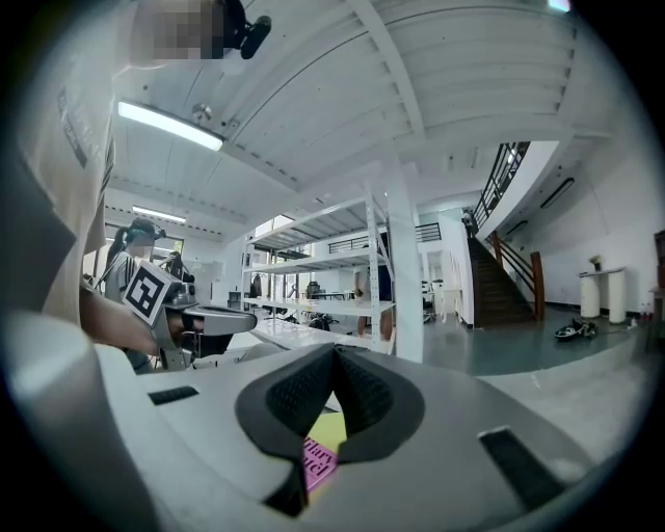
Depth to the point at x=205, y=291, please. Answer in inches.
The camera is 158.3in from the point at x=205, y=291.
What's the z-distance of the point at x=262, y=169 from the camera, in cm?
It's 191.8cm away.
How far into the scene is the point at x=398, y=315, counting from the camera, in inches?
It's roughly 51.5in from the lens.
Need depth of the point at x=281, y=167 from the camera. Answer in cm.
Its depth is about 207.9cm.
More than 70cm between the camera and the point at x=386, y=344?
yes
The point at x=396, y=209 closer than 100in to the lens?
yes
